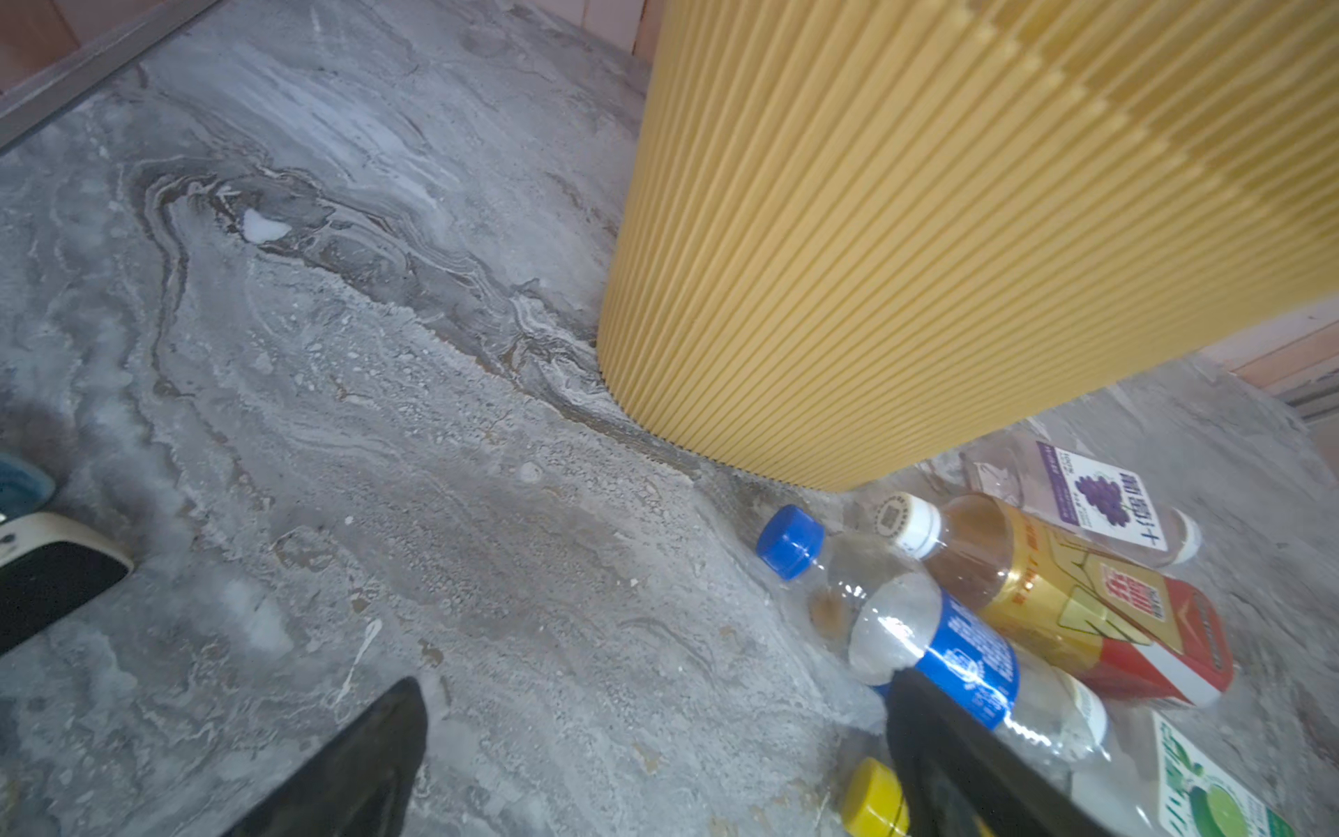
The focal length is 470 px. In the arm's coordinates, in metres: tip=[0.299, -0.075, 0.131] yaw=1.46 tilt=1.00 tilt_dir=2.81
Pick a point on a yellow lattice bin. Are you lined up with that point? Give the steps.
Yellow lattice bin: pixel (959, 207)
Where the gripper would land, going straight down: (559, 706)
Error right in the image ≈ 0.062 m
Error up in the image ≈ 0.100 m
Image right, in the arm's axes = (cos(yaw), sin(yaw)) = (cos(1.46), sin(1.46)) = (0.111, 0.994)
Image up, in the arm's axes = (-sin(yaw), cos(yaw)) = (-0.994, 0.111)
Move = error right × image right + error up × image up = 0.062 × (0.111, 0.994) + 0.100 × (-0.994, 0.111) = (-0.093, 0.073) m
Target = tip + move = (0.299, -0.075) + (-0.093, 0.073) = (0.206, -0.002) m
Distance to move = √((-0.093)² + 0.073²) = 0.118 m
Lined up (within 0.02 m)? 0.118 ≥ 0.02, so no
